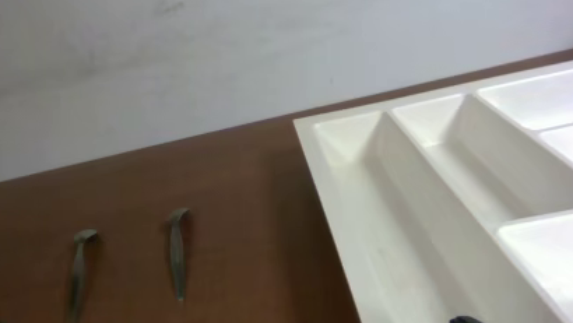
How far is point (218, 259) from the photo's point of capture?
1.256ft

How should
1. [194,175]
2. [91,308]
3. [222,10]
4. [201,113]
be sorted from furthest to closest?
[201,113] → [222,10] → [194,175] → [91,308]

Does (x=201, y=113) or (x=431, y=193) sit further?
(x=201, y=113)

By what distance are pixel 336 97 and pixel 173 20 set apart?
23.9 centimetres

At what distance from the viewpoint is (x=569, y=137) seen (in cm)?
39.3

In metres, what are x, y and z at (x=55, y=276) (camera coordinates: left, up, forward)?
(0.215, -0.106, 0.394)

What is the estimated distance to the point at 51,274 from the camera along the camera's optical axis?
1.303ft

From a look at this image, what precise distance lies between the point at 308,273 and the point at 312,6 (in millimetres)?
366

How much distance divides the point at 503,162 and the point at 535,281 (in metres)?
0.178

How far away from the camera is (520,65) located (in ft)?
2.119

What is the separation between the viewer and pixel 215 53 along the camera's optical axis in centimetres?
59.1

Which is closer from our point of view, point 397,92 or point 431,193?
point 431,193

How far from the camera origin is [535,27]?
64.4cm

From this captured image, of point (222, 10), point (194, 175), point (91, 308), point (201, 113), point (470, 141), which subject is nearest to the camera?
point (91, 308)

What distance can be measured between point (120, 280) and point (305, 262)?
16.0 cm

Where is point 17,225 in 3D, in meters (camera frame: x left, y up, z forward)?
(0.310, -0.074, 0.486)

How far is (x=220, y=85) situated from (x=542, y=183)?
393 millimetres

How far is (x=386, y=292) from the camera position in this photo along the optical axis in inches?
12.90

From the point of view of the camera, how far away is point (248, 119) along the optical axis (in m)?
0.635

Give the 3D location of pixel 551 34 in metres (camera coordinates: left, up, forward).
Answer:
(-0.348, 0.168, 0.653)

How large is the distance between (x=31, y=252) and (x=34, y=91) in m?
0.241

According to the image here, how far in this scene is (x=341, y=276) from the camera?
341mm

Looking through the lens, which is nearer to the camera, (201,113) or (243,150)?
(243,150)
